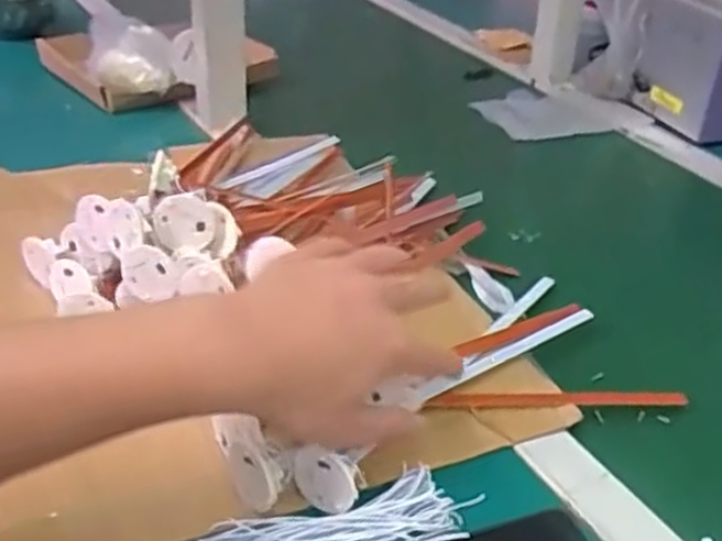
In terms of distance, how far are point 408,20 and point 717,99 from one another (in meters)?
0.552

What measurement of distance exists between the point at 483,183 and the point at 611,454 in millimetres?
476

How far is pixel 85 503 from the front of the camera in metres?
0.443

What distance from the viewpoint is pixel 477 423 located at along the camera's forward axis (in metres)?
0.503

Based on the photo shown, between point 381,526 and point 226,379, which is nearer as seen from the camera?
point 226,379

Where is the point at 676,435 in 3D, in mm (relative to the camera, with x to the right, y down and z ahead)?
(199, 105, 513)

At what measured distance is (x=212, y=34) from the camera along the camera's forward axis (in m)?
0.833

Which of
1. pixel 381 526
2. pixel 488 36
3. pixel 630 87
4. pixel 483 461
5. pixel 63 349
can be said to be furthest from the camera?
pixel 488 36

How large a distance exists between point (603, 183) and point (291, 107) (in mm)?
368

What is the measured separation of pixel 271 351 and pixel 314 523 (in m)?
0.112

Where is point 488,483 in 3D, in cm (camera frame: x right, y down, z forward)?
(7.2, 12.1, 46.6)

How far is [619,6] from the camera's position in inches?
38.24

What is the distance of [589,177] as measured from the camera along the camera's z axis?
2.952 feet

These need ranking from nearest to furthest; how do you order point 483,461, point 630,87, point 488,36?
1. point 483,461
2. point 630,87
3. point 488,36

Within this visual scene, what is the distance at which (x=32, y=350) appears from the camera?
0.342 m

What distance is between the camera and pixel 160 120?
0.869 m

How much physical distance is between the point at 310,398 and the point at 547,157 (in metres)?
0.609

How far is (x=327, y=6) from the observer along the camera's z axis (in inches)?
52.67

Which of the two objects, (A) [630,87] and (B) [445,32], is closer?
(A) [630,87]

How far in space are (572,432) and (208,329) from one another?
254 mm

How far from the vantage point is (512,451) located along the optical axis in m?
0.487

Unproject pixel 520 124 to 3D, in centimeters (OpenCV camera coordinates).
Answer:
(18.2, -16.6, 94.5)
